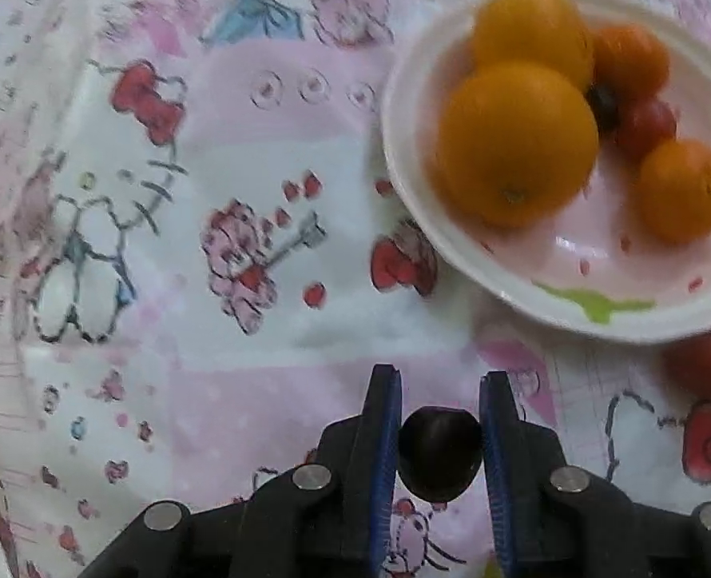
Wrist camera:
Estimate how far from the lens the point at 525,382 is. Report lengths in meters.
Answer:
Estimated at 0.184 meters.
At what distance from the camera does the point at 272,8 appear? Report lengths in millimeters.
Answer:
237 millimeters.
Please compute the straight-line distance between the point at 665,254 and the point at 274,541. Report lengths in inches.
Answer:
8.0 inches
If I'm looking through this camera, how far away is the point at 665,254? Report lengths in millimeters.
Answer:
Around 191 millimeters.
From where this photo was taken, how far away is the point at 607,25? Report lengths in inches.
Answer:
Roughly 8.7 inches from the viewpoint.
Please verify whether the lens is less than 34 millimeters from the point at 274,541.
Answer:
no
